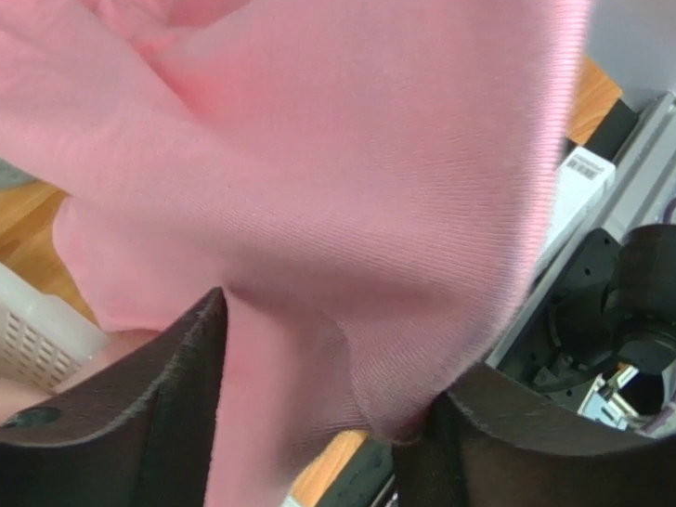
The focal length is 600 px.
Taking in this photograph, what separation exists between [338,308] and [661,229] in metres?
0.36

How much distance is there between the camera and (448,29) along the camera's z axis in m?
0.10

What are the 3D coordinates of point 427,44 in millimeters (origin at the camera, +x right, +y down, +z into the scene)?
(15, -36, 103)

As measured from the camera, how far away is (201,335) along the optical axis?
0.11 meters

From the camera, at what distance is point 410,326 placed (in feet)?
0.35

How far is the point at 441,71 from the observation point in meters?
0.10

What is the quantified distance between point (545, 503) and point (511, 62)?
62mm

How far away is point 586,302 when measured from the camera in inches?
18.54

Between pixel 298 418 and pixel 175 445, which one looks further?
pixel 298 418

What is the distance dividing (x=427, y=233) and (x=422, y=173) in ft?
0.04

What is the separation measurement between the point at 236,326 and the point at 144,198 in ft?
0.14

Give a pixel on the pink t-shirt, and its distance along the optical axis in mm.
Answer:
(331,169), 122 mm

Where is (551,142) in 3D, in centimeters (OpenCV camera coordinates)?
(3.1, -1.6, 8.9)

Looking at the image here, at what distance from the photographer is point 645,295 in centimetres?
38.7

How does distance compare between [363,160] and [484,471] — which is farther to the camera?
[363,160]

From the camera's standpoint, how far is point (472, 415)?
79 millimetres

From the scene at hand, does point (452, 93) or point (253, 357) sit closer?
point (452, 93)

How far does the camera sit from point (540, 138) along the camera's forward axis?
0.09m
